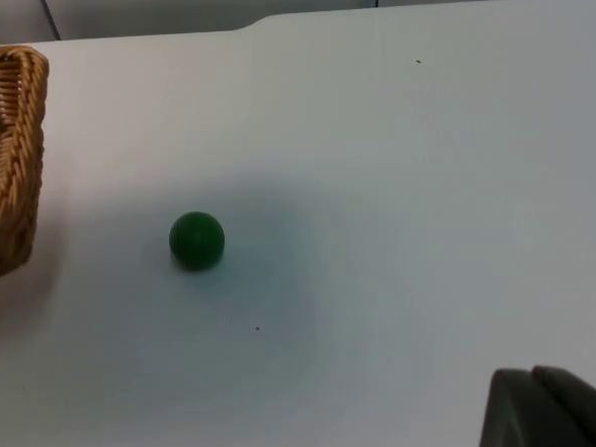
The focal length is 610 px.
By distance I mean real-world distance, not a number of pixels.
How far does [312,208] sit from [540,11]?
0.425 metres

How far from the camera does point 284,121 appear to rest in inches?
24.50

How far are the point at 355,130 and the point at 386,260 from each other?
0.168m

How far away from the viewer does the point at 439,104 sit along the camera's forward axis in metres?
0.632

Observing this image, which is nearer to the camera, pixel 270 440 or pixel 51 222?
pixel 270 440

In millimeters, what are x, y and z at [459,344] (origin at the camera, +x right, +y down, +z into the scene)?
(114, 86, 434)

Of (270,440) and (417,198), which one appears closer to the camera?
(270,440)

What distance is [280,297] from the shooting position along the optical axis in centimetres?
46.9

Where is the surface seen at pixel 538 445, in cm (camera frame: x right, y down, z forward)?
(3.5, 3.3, 9.0)

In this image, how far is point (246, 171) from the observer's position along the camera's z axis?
572 millimetres

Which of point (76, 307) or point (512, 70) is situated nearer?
point (76, 307)

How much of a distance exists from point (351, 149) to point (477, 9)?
30.0cm

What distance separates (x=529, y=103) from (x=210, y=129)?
1.047 feet

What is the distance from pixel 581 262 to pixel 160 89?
1.466ft

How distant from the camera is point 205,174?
22.49 inches

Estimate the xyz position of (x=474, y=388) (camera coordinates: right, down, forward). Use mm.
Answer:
(117, 111, 411)

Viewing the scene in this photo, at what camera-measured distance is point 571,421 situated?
9.7 cm

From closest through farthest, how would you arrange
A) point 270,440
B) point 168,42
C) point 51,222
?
point 270,440, point 51,222, point 168,42

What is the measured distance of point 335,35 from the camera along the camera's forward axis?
0.731m

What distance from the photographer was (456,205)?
1.742 ft

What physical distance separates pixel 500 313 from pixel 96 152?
0.395 metres

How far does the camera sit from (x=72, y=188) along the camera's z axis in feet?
1.849

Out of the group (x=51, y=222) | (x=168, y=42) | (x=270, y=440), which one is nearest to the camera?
(x=270, y=440)
